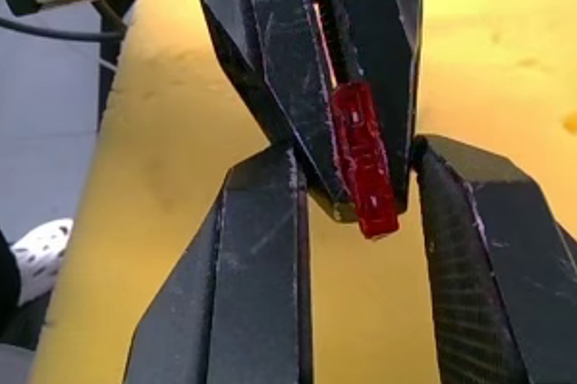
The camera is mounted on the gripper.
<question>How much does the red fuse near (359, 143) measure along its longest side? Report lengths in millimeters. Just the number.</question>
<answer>19</answer>
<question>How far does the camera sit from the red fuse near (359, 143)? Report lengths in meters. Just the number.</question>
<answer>0.093</answer>
